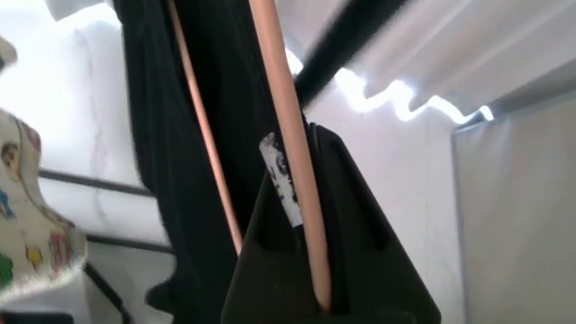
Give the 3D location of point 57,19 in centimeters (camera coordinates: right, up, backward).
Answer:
(-70.2, 43.2, -106.6)

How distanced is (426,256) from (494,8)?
80.1 cm

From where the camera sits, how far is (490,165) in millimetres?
1279

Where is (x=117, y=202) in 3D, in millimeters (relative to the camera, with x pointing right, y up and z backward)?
(-483, -115, -1027)

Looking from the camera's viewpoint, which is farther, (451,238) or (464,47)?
(451,238)

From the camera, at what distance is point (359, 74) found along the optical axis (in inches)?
50.70

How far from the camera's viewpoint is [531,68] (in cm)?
110.9

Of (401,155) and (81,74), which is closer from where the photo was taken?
(81,74)

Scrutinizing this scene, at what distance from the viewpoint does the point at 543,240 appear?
1.07 meters

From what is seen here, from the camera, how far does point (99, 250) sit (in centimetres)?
99.1

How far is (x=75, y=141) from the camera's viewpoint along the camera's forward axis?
1028mm

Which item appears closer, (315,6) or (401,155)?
(315,6)

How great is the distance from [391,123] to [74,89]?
1.05m

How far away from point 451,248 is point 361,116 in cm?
55.9

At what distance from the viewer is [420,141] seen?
1367mm

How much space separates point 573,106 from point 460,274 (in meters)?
0.64

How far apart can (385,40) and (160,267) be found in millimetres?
920

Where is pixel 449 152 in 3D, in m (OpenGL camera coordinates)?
(0.604, 0.036, -1.397)

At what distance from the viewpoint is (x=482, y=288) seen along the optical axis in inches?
47.78

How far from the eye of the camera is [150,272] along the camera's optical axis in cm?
101.4

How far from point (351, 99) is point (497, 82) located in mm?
472
